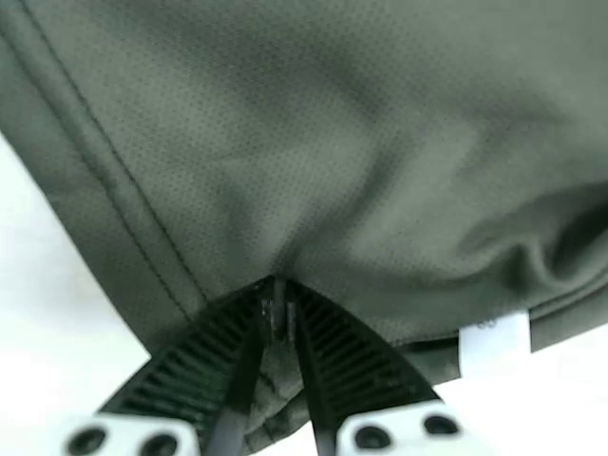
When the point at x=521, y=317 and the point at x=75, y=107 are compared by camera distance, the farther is the point at x=521, y=317.
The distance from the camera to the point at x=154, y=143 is 3.9 inches.
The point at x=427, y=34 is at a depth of 3.6 inches.
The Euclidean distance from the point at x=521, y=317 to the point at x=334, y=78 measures 3.6 inches.
